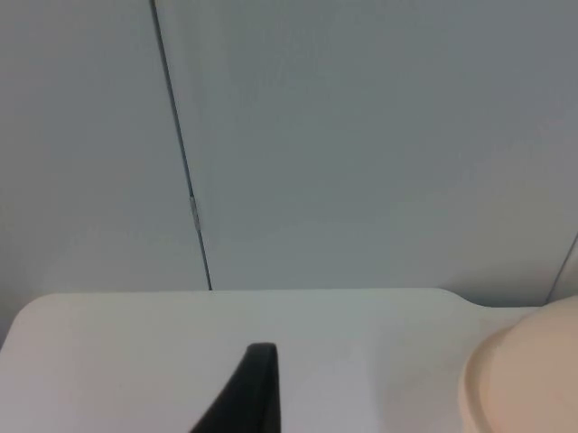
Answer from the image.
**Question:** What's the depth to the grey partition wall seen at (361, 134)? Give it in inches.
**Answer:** 19.6 inches

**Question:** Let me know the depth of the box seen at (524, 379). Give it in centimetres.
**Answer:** 35.9 centimetres

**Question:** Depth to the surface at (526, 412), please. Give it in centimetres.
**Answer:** 35.3 centimetres

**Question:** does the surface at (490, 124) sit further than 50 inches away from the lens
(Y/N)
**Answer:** N

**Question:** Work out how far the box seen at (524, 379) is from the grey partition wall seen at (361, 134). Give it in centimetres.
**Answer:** 24.3 centimetres

